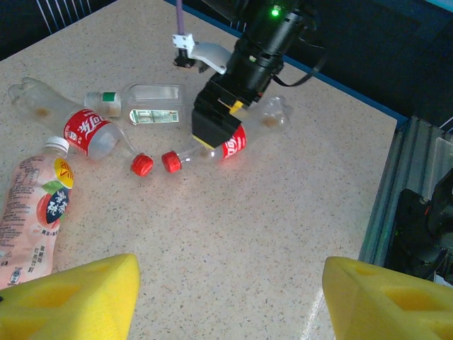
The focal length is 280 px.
With pixel rows counted downward from the top edge, which has the larger row number, the pink-labelled bottle near <32, 212> or the red-labelled bottle near <89, 132>? Answer in JSON. -> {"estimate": "the pink-labelled bottle"}
Suppose a haze effect is added that grows stronger toward the top of the picture; which of the red-labelled bottle near <89, 132> or the pink-labelled bottle near <32, 212> looks hazier? Answer in JSON. -> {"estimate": "the red-labelled bottle"}
